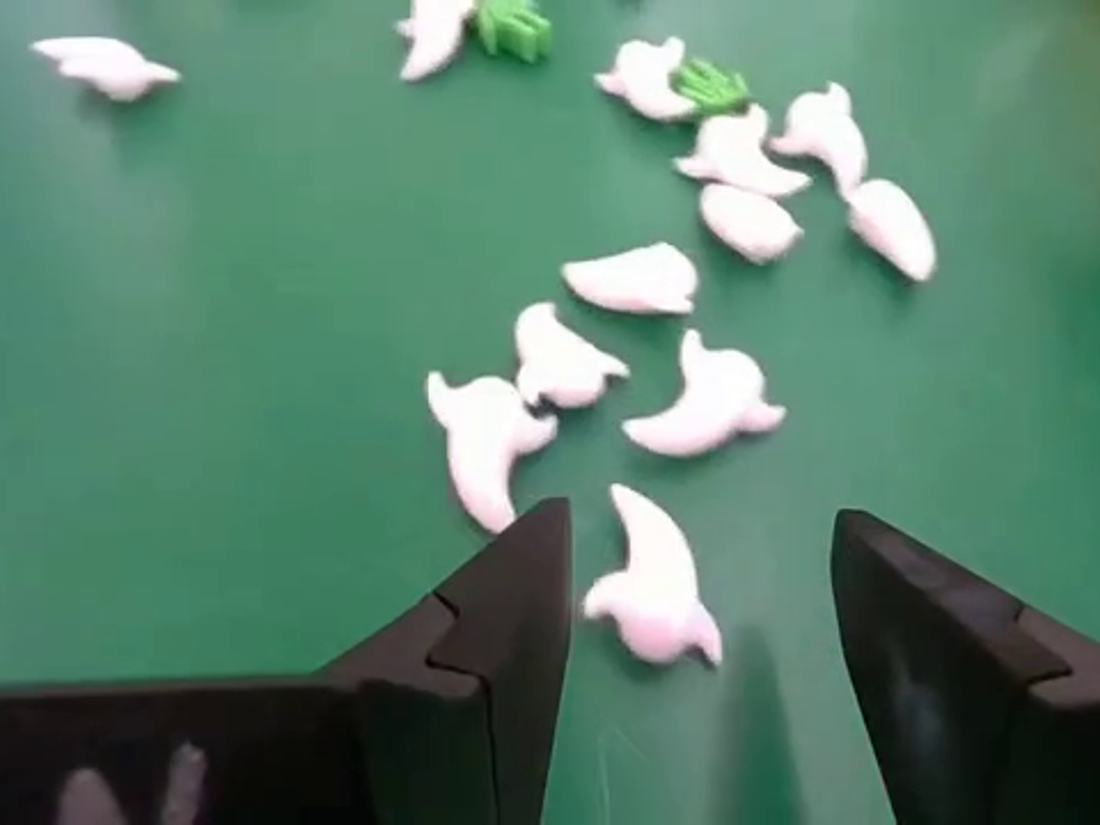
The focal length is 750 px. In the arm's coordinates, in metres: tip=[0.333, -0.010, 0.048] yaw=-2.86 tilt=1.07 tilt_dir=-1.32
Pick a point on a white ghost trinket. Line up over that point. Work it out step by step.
White ghost trinket: pixel (654, 583)
Where the gripper would land: (684, 624)
Error right in the image ≈ -0.005 m
Error up in the image ≈ 0.008 m
Image right, in the arm's axes = (cos(yaw), sin(yaw)) = (cos(-2.86), sin(-2.86)) = (-0.961, -0.278)
Image up, in the arm's axes = (-sin(yaw), cos(yaw)) = (0.278, -0.961)
Move = error right × image right + error up × image up = -0.005 × (-0.961, -0.278) + 0.008 × (0.278, -0.961) = (0.007, -0.006) m
New position = tip + move = (0.333, -0.010) + (0.007, -0.006) = (0.340, -0.016) m
Distance to move = √(0.007² + (-0.006)²) = 0.009 m
Lined up before moving (within 0.02 m)? 0.009 < 0.02, so yes
